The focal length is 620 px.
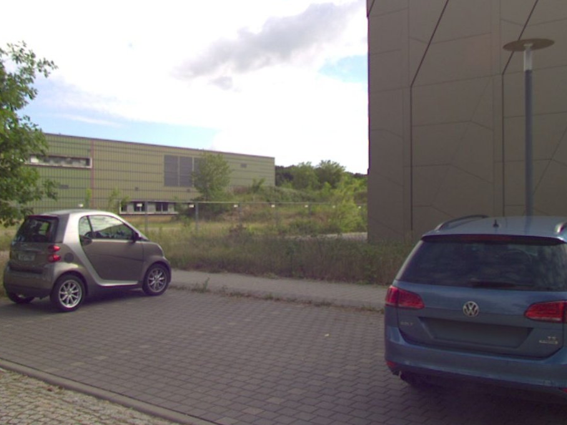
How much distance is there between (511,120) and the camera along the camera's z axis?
18043 millimetres

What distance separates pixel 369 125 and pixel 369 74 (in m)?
1.65

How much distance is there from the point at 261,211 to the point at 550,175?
56250 millimetres

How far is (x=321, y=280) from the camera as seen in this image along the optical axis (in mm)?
12823

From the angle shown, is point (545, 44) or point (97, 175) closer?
point (545, 44)

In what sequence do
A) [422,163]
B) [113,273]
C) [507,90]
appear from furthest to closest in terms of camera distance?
[422,163] > [507,90] > [113,273]

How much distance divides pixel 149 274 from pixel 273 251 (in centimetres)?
442

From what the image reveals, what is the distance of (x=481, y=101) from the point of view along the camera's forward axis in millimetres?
18528

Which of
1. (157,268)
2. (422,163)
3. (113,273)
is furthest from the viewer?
(422,163)

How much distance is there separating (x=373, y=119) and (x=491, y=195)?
14.5 ft

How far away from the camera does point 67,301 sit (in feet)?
30.9

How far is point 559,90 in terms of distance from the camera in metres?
17.3

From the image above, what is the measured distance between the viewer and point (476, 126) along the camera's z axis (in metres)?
18.6

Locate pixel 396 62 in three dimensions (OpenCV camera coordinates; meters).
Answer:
(3.53, -4.62, 20.08)

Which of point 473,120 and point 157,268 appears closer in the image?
point 157,268

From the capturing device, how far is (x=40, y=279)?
9302 mm

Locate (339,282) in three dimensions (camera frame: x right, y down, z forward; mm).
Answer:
(1069, 1335, 12440)

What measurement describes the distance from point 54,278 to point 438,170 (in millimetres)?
13142

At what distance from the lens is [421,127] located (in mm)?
19589

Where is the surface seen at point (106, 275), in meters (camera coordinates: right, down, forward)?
(-2.93, 1.01, 10.07)

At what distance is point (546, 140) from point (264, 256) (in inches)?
342

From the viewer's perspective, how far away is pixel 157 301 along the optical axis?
34.8ft

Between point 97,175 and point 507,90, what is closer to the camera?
point 507,90
